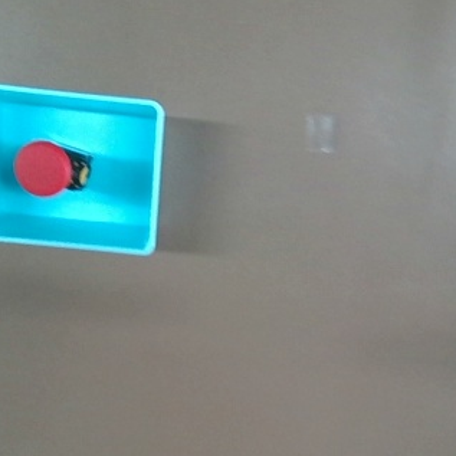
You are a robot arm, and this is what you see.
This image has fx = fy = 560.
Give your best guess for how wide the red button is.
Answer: Maybe 3.8 cm.
